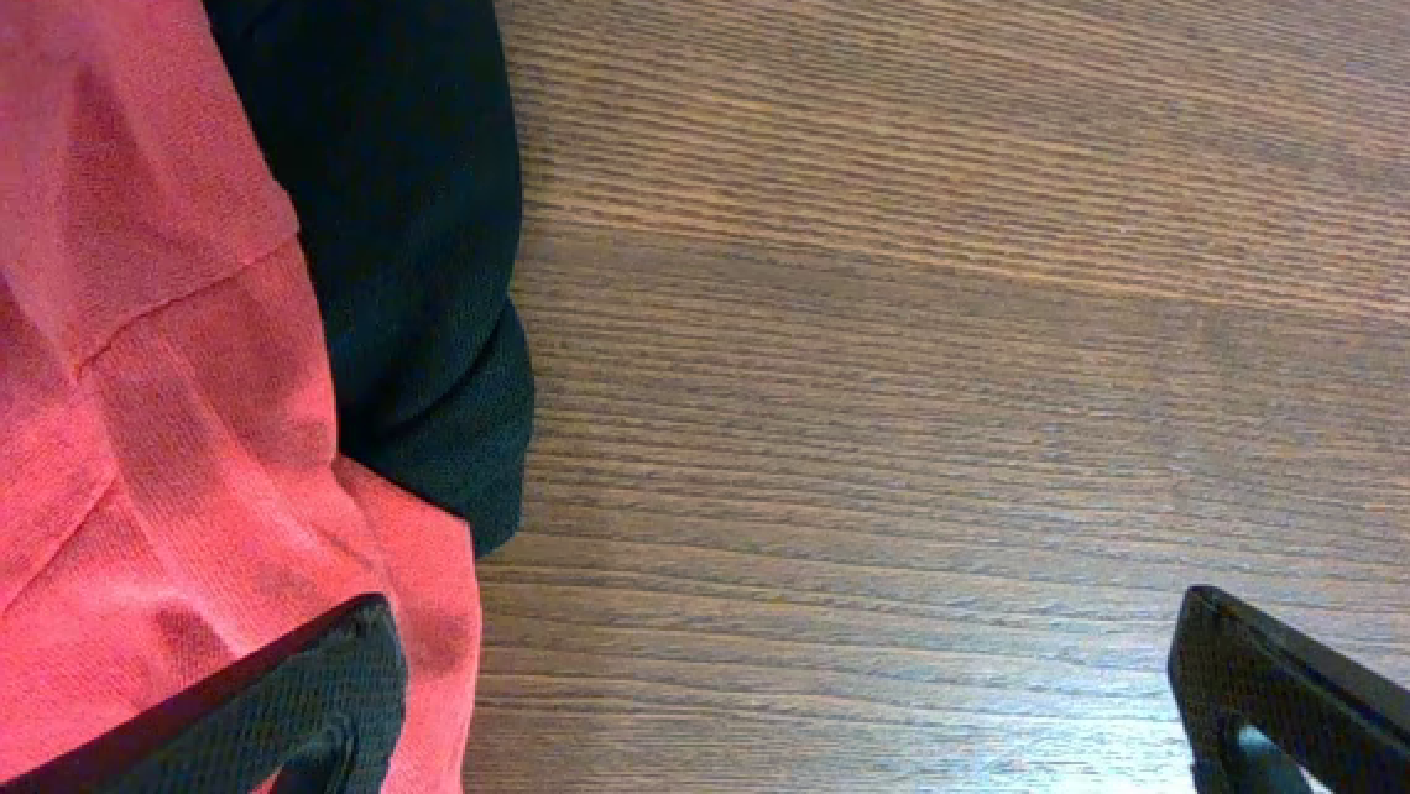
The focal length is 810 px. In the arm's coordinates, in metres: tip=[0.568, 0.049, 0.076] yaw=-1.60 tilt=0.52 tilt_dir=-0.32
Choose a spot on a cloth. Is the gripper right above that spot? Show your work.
Cloth: pixel (194, 530)
Where the gripper would land: (727, 519)
Offset right in the image ≈ -0.082 m
Offset up in the image ≈ 0.008 m
Image right, in the arm's axes = (cos(yaw), sin(yaw)) = (cos(-1.60), sin(-1.60)) = (-0.029, -1.000)
Image up, in the arm's axes = (-sin(yaw), cos(yaw)) = (1.000, -0.029)
Move = offset right × image right + offset up × image up = -0.082 × (-0.029, -1.000) + 0.008 × (1.000, -0.029) = (0.010, 0.082) m
Goal = tip + move = (0.568, 0.049) + (0.010, 0.082) = (0.578, 0.131) m
Length of the move = √(0.010² + 0.082²) = 0.083 m
Lined up (within 0.02 m)? 0.083 ≥ 0.02, so no
